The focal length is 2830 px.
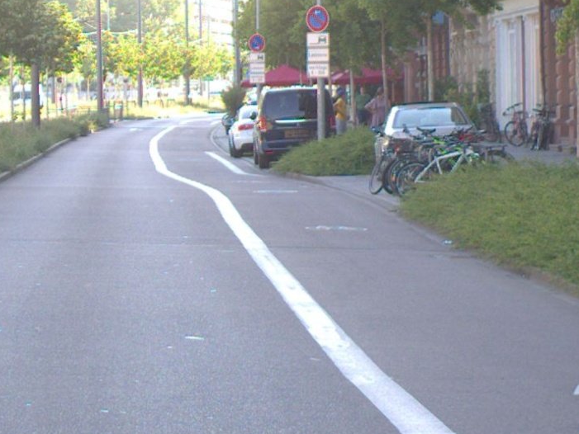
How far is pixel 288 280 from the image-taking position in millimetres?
25886

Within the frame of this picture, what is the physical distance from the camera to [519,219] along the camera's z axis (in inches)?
1205

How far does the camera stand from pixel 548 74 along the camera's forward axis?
3157 inches

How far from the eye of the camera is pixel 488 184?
37.6 metres

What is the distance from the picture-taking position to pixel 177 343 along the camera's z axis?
1865 centimetres

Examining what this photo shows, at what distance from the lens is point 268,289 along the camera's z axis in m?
24.5
